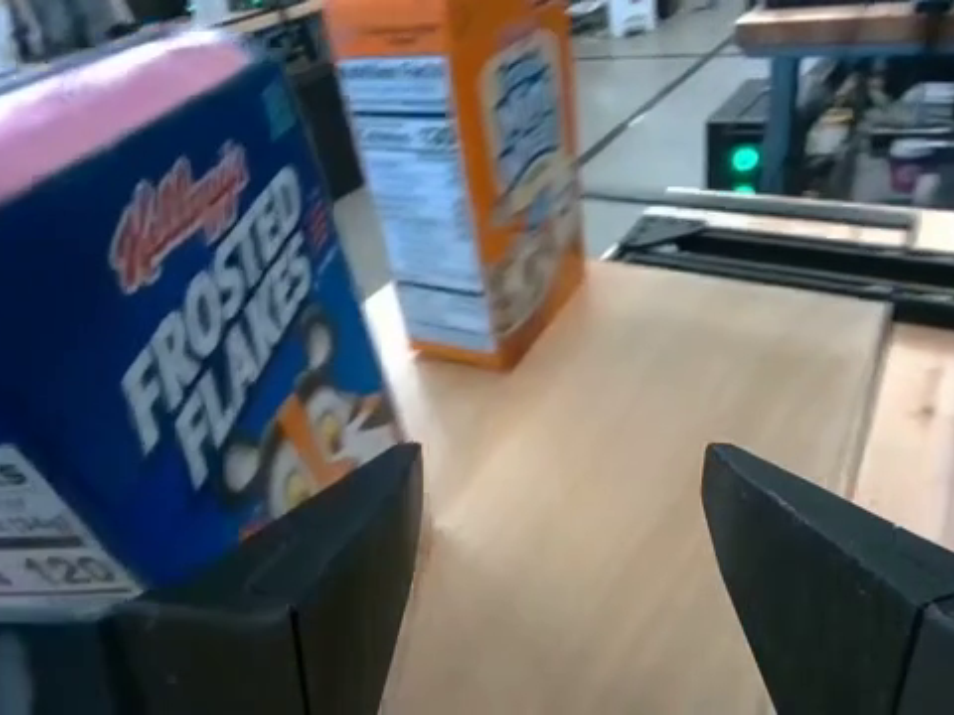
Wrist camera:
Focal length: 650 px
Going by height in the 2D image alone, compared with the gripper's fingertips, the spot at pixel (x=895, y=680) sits lower.
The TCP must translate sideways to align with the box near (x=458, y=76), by 25 mm to the left.
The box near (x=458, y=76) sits 167 mm from the camera.
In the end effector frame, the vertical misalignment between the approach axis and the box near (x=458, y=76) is 68 mm up.
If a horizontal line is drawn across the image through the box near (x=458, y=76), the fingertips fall below it.
